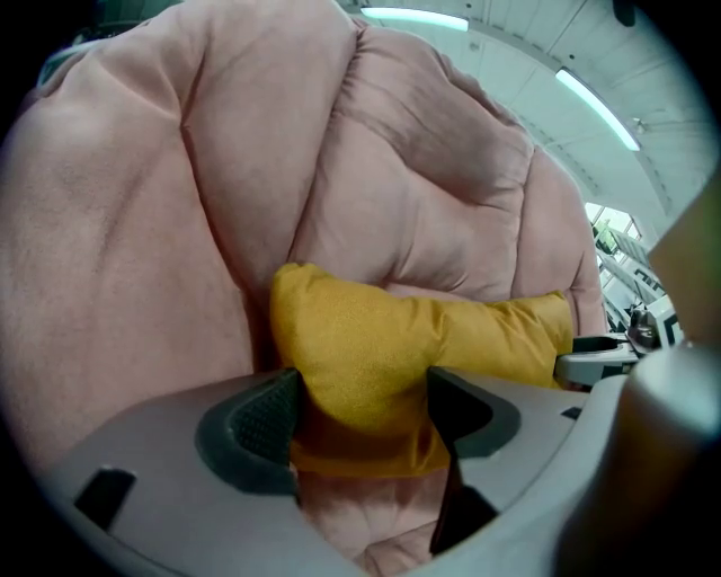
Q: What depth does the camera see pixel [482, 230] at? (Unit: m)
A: The camera is 0.217 m from pixel [482, 230].
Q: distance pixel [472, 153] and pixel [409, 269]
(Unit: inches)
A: That's roughly 7.0 in.
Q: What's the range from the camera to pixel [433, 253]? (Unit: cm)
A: Depth: 20.4 cm.
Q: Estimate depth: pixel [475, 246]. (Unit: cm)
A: Estimated at 21.8 cm.
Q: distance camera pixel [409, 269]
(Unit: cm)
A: It's about 21.0 cm away.
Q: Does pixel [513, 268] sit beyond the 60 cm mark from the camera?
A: No
